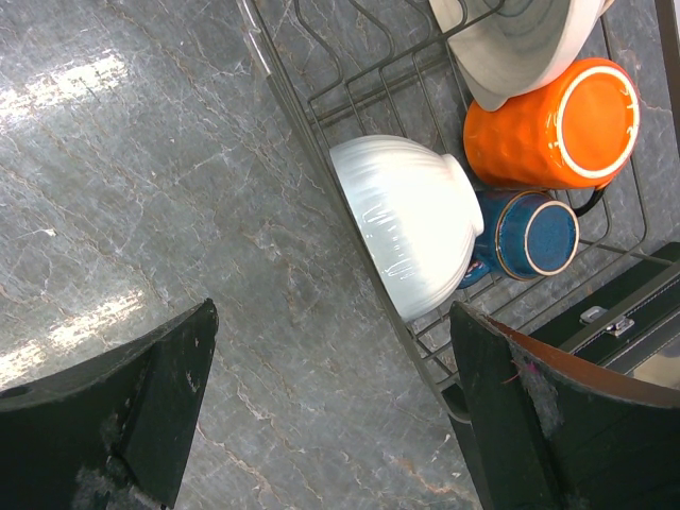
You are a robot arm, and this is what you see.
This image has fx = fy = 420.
Prompt: To put the dark blue mug @ (527, 241) at the image centre by turning the camera, should the camera turn left or right?
Response: right

Prompt: If the robot was trying to centre the orange cup @ (565, 135), did its aim overshoot to the right?
Response: no

